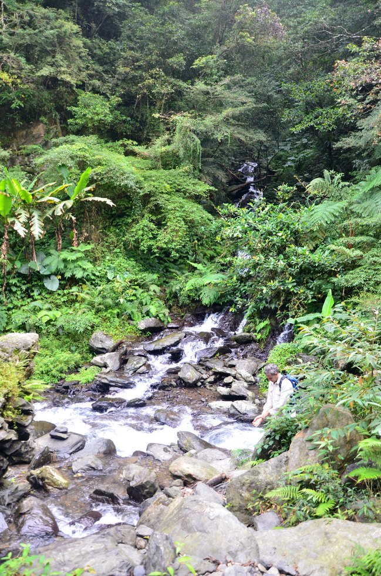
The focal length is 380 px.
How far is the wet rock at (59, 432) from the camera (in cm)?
673.4
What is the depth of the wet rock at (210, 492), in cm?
433.2
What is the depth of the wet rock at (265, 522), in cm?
368.6
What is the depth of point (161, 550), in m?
3.146
